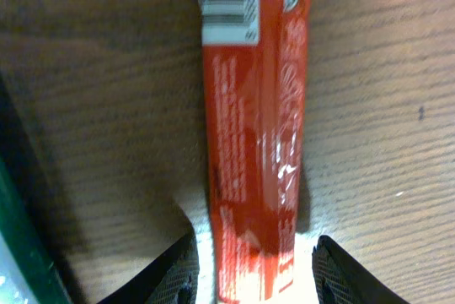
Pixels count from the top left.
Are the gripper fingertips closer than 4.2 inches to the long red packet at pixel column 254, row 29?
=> yes
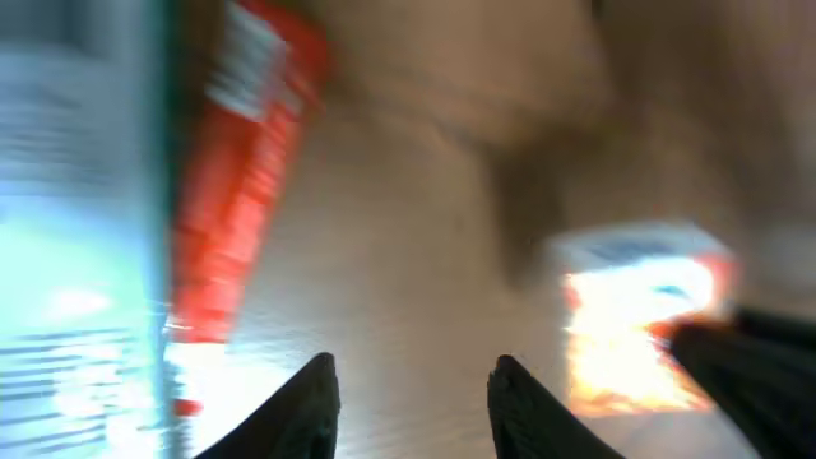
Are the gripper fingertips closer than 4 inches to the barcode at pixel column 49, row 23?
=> no
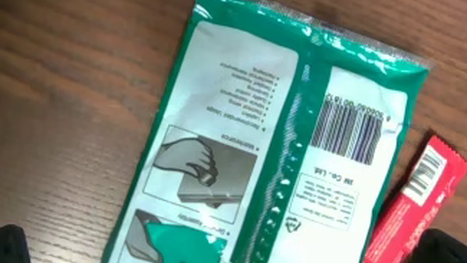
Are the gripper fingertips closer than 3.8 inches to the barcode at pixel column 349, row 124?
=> no
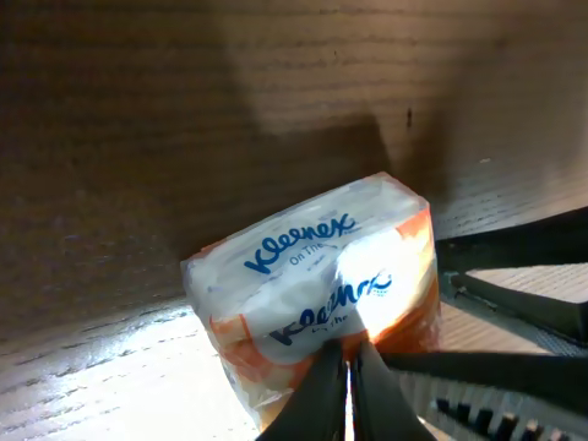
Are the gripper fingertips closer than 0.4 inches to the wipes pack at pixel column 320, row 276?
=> no
